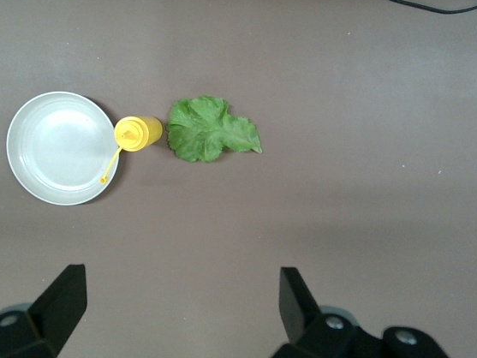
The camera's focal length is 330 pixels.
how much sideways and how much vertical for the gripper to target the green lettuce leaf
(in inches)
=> right 0.2, up 2.3
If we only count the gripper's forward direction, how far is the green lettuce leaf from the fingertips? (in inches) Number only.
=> 16.0
